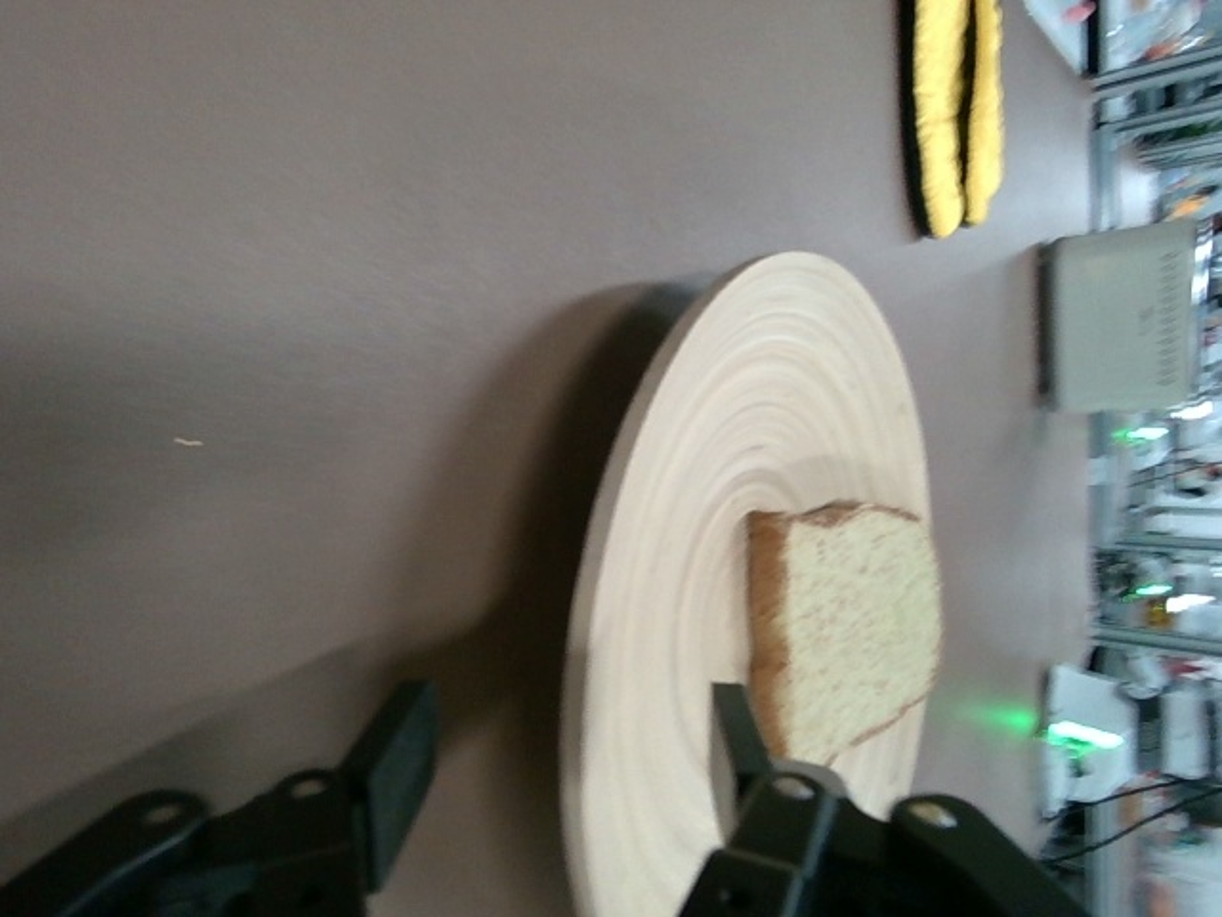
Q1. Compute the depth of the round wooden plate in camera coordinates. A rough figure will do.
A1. It's roughly 12 in from the lens.

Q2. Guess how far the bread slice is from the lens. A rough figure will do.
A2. Roughly 13 in.

